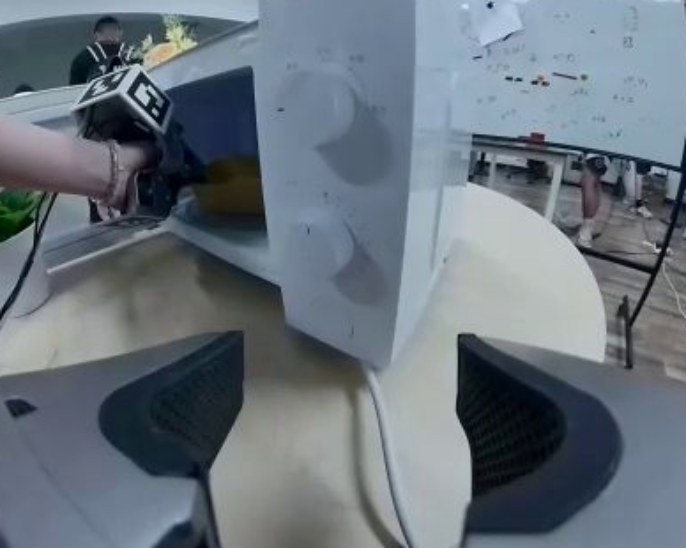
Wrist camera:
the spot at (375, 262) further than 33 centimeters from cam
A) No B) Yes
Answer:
A)
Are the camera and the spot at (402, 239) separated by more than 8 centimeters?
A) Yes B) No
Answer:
A)
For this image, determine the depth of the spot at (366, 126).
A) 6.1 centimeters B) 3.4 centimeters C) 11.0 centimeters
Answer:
C)
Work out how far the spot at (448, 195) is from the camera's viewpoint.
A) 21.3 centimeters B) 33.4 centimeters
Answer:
A)
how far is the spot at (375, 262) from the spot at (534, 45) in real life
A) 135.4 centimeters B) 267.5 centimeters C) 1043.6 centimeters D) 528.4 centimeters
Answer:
A)
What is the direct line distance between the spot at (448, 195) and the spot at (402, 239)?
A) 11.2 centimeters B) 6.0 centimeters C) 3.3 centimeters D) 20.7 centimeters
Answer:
A)
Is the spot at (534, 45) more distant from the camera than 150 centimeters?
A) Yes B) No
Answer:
B)
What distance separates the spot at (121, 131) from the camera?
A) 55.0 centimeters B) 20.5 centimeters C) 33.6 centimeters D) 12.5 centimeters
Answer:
B)
